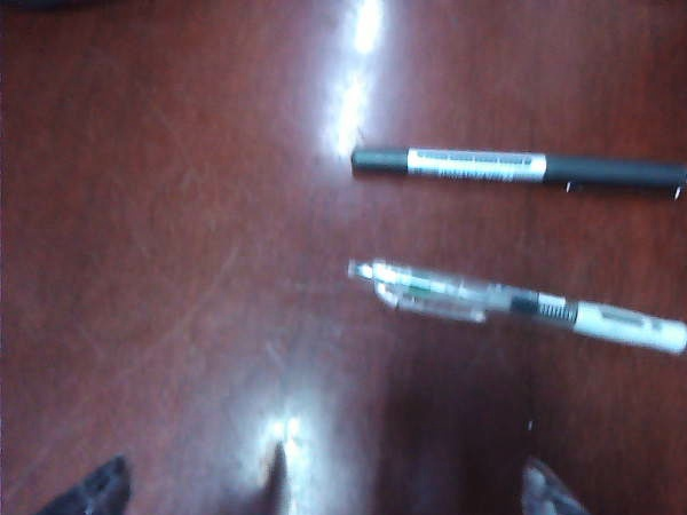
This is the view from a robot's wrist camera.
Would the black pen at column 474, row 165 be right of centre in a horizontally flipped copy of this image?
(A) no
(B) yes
(A) no
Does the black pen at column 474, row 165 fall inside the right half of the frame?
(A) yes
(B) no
(A) yes
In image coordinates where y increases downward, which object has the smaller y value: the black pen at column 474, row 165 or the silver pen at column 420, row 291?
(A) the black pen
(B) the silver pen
(A) the black pen
